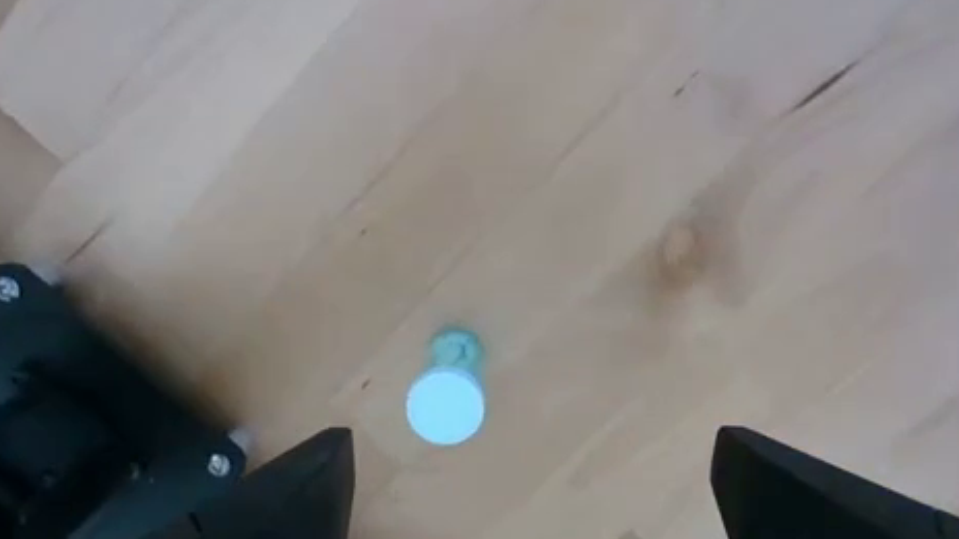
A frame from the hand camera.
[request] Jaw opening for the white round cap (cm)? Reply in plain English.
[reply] 2.7 centimeters wide.
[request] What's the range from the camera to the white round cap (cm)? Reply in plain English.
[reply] The camera is 22.8 centimeters from the white round cap.
